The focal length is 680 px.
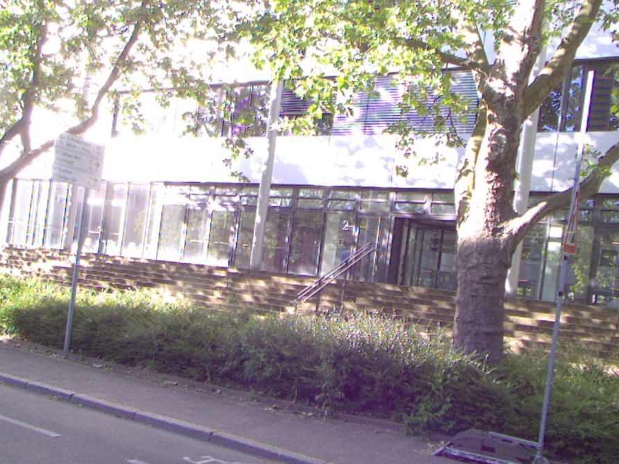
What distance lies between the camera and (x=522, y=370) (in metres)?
8.74

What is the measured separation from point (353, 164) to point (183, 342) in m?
14.2

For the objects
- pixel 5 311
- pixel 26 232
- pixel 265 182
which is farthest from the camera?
pixel 26 232

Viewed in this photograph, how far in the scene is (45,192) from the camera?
32.5 meters

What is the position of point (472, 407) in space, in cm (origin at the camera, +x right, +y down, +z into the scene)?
(192, 200, 802)

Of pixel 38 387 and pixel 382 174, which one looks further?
pixel 382 174

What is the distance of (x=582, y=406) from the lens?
7.77 m

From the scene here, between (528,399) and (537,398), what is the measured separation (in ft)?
0.65

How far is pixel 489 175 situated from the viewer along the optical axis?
8.88 metres

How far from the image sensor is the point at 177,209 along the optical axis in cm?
2844

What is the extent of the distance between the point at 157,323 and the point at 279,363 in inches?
99.9

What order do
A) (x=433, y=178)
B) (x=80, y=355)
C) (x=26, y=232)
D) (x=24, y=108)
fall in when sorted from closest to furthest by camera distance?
(x=80, y=355) < (x=24, y=108) < (x=433, y=178) < (x=26, y=232)

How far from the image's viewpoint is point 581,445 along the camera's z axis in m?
7.46

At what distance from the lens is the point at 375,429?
8.34m

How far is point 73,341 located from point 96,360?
2.40 ft

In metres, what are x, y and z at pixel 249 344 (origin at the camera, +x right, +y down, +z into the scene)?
(-0.87, 1.55, 9.59)

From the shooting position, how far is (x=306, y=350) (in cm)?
942

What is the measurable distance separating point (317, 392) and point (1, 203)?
8695 millimetres

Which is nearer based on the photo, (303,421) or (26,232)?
(303,421)

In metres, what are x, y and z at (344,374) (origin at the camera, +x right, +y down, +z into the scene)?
(0.46, 1.79, 8.79)

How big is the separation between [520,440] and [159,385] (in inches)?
197

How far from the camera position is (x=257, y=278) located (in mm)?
19640
